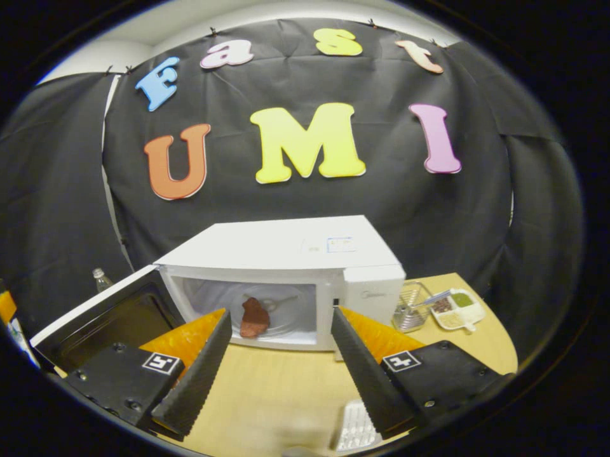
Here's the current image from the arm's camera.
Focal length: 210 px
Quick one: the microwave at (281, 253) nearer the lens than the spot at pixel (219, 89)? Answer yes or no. yes
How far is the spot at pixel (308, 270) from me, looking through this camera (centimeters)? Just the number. 28.1
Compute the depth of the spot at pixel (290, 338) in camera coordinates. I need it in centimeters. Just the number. 36.2
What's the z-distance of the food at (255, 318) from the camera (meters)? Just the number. 0.420
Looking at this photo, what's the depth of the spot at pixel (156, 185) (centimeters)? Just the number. 67.2
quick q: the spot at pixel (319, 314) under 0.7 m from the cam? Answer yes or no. yes
